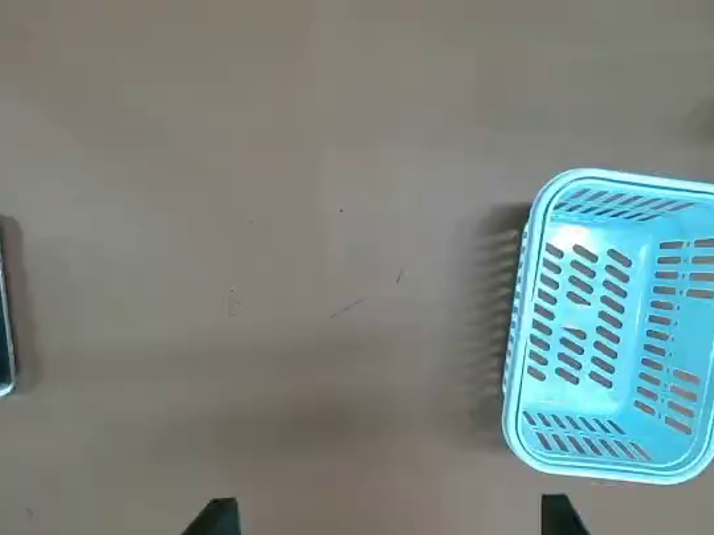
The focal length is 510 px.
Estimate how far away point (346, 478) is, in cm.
61.4
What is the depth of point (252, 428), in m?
0.606
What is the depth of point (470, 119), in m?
0.579
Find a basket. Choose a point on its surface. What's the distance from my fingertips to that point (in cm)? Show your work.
Where the fingertips would meet: pixel (394, 499), depth ≈ 15.6 cm
Basket: pixel (627, 338), depth ≈ 60.2 cm
Forward = object depth - fingertip depth = 60.2 - 15.6 = 44.6 cm
Right of the fingertips ≈ 24.9 cm
Down from the fingertips ≈ -3.3 cm
Straight-line distance = sqrt(forward^2 + right^2 + down^2) = sqrt(44.6^2 + 24.9^2 + (-3.3)^2) = 51.2 cm
